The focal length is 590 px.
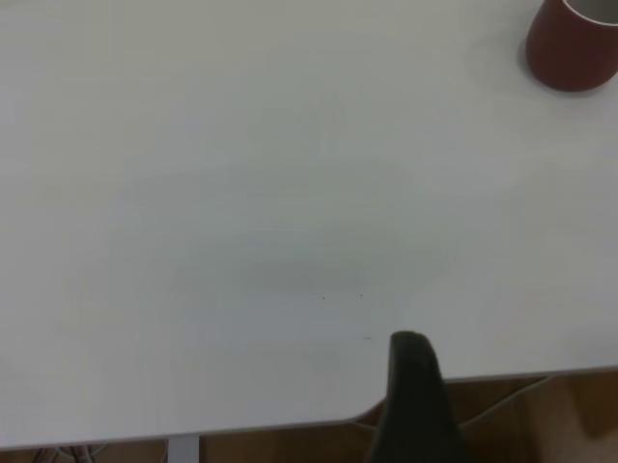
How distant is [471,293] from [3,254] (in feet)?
1.271

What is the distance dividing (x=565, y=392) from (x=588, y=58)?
914mm

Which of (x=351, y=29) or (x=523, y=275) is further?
(x=351, y=29)

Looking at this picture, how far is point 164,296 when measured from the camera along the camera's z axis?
0.481 meters

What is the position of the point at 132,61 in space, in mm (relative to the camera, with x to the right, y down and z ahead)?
(-176, -171, 575)

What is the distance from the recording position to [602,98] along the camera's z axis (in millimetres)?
551

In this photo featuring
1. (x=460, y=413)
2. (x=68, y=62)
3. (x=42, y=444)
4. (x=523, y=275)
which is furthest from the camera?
(x=460, y=413)

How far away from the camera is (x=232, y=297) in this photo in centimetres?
48.0

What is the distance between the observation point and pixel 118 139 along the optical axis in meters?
0.540

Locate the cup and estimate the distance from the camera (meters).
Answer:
(572,43), 0.485 meters

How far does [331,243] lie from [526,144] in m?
0.200

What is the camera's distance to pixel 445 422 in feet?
0.298

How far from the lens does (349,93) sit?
1.829ft

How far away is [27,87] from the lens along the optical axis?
0.564m

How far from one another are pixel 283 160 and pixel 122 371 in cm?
22.2

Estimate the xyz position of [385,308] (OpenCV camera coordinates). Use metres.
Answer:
(0.056, 0.056, 0.475)

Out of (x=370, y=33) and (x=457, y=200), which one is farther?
(x=370, y=33)

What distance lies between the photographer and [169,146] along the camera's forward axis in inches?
21.14
